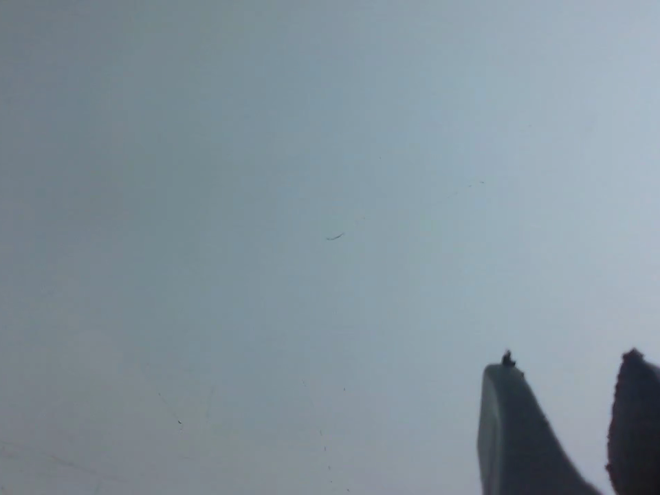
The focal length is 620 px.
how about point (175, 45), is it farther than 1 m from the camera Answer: No
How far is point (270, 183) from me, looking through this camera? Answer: 0.67 m
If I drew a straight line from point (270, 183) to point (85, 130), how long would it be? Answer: 0.21 m
